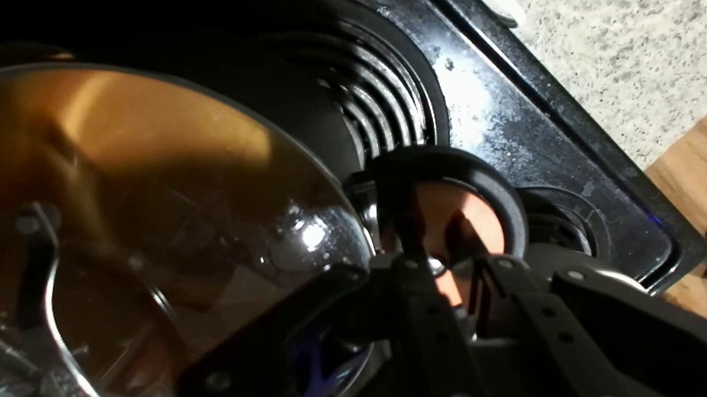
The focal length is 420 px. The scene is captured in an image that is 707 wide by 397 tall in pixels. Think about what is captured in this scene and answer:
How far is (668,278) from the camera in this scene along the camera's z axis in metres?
0.43

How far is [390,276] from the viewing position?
12.7cm

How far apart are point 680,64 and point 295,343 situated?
17.56 inches

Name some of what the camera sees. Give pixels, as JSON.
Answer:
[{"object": "glass lid", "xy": [212, 219]}]

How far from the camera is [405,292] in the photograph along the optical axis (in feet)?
0.35

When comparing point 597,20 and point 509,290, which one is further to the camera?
point 597,20

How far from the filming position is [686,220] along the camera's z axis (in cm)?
40.5

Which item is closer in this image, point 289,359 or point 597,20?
point 289,359

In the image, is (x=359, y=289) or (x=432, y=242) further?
(x=432, y=242)

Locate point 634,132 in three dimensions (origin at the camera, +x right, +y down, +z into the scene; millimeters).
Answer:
(271, -64, 407)

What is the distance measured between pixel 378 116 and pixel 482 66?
0.09 meters

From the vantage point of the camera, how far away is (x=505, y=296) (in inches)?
4.10

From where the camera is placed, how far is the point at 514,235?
0.563 ft

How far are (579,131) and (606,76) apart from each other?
7.8 cm

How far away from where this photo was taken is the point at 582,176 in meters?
0.37

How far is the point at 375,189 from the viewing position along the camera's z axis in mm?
172

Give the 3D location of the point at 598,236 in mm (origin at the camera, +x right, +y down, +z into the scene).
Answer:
(233, 37, 401)

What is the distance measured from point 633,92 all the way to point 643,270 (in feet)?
0.59
